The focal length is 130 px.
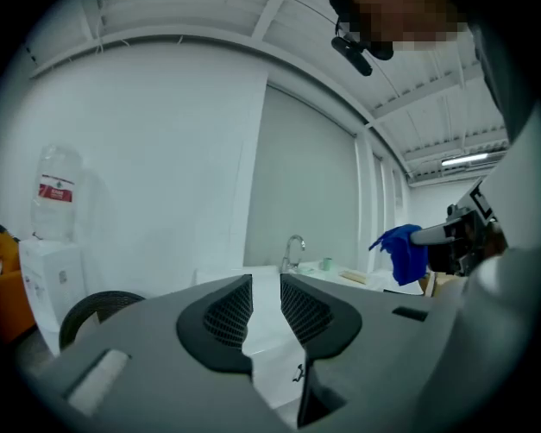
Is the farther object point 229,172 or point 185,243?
point 229,172

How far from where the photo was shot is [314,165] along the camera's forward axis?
125.6cm

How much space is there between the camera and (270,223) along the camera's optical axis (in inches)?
40.01

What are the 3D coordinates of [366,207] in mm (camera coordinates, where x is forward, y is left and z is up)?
(1583, -1338, 118)

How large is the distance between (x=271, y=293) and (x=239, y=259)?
0.985 ft

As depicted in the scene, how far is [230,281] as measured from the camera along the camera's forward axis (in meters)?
0.095

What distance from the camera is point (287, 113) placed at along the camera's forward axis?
3.733ft

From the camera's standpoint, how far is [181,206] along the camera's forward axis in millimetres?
623

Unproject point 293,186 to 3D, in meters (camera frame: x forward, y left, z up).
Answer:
(1.127, -0.207, 0.265)

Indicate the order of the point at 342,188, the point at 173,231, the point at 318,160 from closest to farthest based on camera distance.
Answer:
the point at 173,231, the point at 318,160, the point at 342,188

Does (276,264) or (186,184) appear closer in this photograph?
(186,184)

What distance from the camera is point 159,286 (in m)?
0.542

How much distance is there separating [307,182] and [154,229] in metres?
1.236

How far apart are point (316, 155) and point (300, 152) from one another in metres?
0.217

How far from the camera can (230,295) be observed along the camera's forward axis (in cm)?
7.9

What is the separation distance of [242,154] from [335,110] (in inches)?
62.40

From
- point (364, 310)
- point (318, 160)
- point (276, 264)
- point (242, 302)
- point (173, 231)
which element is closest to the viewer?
point (364, 310)

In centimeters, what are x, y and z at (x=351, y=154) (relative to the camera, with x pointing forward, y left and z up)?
(162.8, -120.1, 90.2)

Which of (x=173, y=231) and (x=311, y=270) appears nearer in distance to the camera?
(x=173, y=231)

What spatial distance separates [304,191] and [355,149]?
142.7 centimetres

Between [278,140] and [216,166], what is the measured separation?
26.32 inches

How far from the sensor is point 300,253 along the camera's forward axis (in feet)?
3.730

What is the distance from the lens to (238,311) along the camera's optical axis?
8.7 cm
